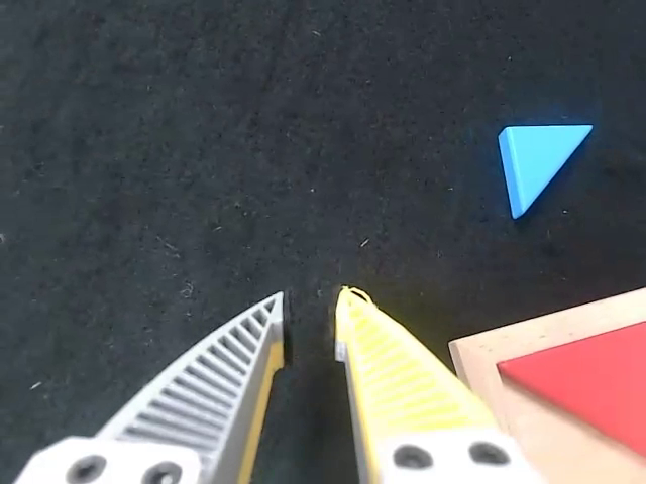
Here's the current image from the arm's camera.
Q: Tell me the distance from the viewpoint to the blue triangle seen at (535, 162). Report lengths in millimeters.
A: About 164 mm from the camera.
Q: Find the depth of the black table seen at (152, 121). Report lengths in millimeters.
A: It's 174 mm away.
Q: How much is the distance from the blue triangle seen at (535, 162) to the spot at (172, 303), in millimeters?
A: Straight line: 136 mm.
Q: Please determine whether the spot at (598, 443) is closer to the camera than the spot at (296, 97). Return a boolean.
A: true
